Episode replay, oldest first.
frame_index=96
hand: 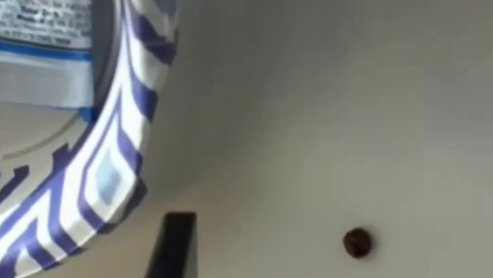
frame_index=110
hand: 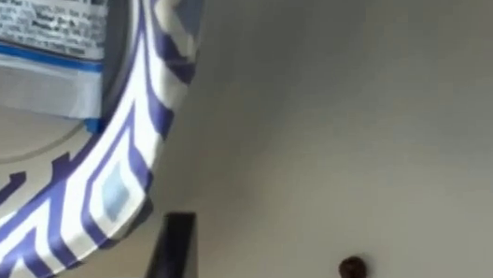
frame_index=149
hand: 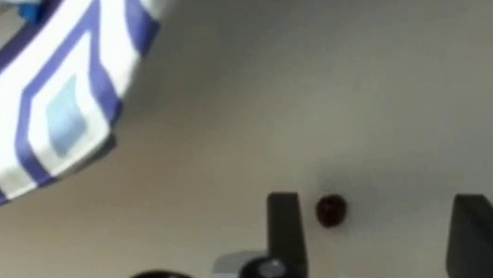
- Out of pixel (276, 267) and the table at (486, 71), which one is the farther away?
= table at (486, 71)
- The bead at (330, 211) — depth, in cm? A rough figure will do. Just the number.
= 18
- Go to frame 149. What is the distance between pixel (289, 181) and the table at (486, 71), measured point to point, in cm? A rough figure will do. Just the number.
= 5
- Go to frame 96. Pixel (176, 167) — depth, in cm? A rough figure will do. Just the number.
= 21
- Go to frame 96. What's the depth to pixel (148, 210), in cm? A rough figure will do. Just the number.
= 22
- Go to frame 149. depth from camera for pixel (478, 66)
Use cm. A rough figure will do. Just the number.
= 16
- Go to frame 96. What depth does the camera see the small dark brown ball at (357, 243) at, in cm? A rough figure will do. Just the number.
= 21
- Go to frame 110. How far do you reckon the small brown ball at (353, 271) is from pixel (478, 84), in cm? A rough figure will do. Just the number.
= 7
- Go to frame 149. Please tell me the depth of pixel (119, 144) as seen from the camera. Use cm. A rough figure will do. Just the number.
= 17
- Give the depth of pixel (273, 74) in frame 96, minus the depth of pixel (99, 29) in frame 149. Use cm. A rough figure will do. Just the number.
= 7
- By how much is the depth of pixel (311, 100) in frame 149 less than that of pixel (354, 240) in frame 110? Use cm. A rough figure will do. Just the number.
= 4
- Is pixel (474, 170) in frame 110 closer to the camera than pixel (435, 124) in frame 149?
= no
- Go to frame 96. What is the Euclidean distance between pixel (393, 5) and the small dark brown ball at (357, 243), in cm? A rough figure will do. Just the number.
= 7
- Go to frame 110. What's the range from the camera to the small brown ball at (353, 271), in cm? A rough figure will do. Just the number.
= 21
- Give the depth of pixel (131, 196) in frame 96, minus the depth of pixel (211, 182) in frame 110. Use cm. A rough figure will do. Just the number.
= -3
